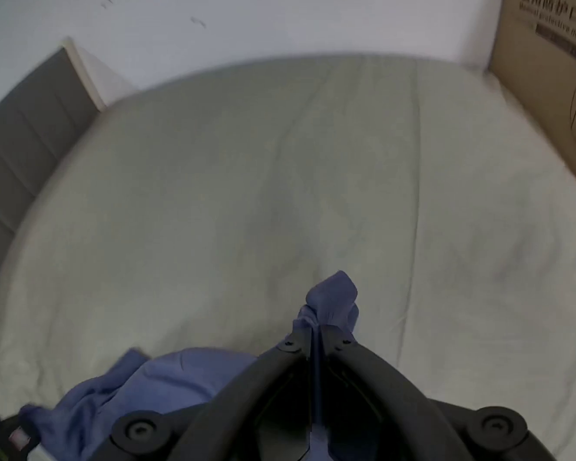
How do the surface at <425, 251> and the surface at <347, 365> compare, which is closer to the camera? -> the surface at <347, 365>
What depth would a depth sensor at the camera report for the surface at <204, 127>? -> 44.2cm
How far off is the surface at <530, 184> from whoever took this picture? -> 24.8cm
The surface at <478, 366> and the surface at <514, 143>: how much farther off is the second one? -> 13.5cm
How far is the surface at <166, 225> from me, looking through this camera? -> 32.1cm
